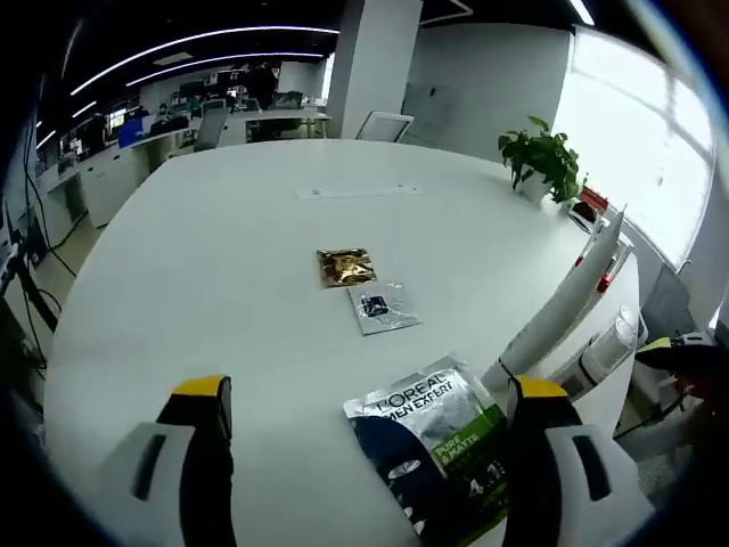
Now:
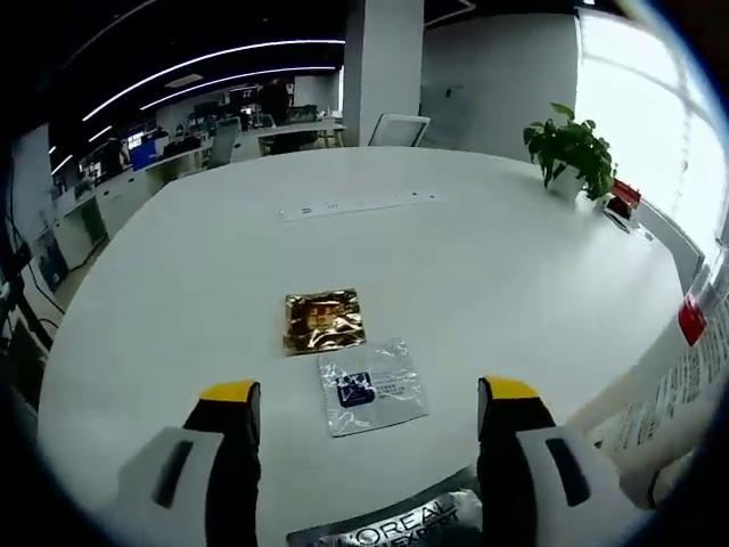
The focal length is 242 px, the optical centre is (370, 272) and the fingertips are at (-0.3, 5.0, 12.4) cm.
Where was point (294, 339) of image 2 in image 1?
[328, 277]
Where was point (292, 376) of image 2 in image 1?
[330, 300]
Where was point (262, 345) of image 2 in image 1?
[304, 283]
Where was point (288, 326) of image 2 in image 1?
[322, 269]
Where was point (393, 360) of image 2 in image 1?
[397, 290]
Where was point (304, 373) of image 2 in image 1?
[339, 297]
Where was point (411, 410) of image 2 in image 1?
[411, 320]
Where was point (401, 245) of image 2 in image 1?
[393, 223]
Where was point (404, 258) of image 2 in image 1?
[397, 232]
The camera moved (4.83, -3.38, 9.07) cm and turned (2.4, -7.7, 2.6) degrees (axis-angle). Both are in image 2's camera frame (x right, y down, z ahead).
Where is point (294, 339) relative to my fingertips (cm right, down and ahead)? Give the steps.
Match in image 1: (328, 277)
Lens distortion: too large to triangulate
Depth by eye ≈ 17.6 cm
Right of the camera ≈ -5.9 cm
Down from the camera ≈ 5.1 cm
From the fingertips = (right, down, depth) − fingertips = (-5.9, 5.1, 17.6) − (-0.3, 5.0, 12.4) = (-5.6, 0.1, 5.2) cm
Between the fingers? no
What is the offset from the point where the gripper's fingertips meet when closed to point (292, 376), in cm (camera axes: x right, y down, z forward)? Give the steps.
Match in image 1: (330, 300)
Lens distortion: too large to triangulate
Depth by eye ≈ 15.1 cm
Right of the camera ≈ -5.4 cm
Down from the camera ≈ 7.2 cm
From the fingertips = (right, down, depth) − fingertips = (-5.4, 7.2, 15.1) − (-0.3, 5.0, 12.4) = (-5.1, 2.2, 2.7) cm
Between the fingers? no
